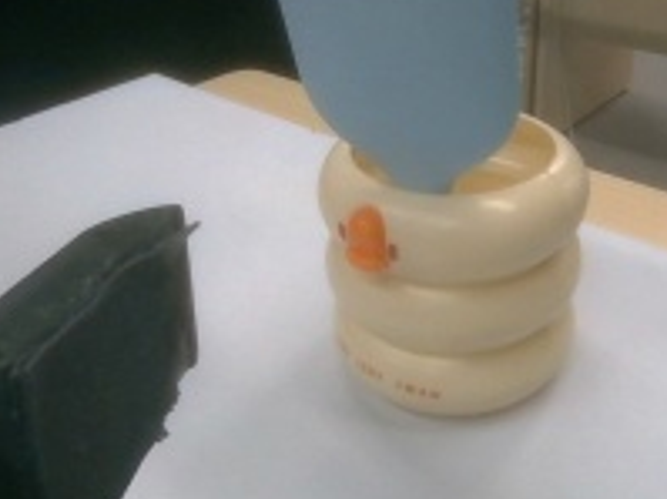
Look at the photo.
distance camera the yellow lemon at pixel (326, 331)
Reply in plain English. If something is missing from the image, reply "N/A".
N/A
Need the farther of the point at (584, 155) and the point at (531, 336) from the camera. Reply in plain English.
The farther one is the point at (584, 155).
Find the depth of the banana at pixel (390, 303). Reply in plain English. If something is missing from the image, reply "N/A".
N/A
